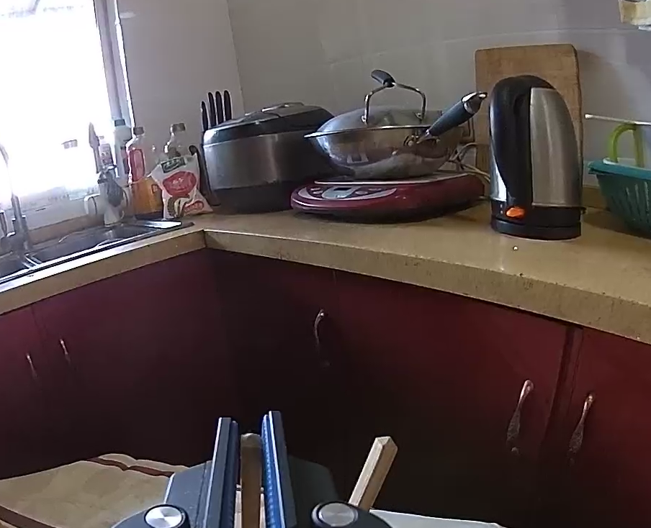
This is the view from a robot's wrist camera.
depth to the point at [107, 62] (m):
1.322
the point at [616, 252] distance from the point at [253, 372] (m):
0.736
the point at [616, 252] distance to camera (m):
0.509
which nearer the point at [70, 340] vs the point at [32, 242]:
point at [70, 340]
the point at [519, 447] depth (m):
0.479
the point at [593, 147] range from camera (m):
0.804
